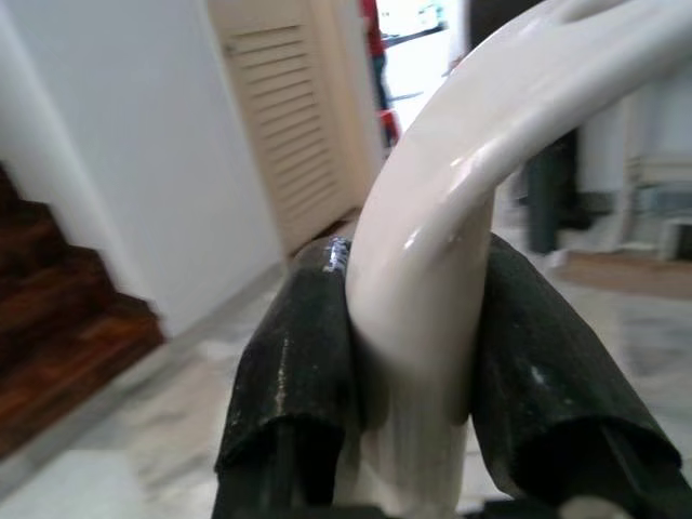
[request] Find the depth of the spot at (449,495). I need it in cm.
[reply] 8.6 cm
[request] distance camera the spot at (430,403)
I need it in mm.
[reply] 69 mm
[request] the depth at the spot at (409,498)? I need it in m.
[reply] 0.081 m
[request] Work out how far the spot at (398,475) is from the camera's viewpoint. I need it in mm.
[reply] 79 mm
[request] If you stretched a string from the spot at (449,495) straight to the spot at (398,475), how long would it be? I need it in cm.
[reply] 1.5 cm
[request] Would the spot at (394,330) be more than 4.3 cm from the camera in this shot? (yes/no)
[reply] yes
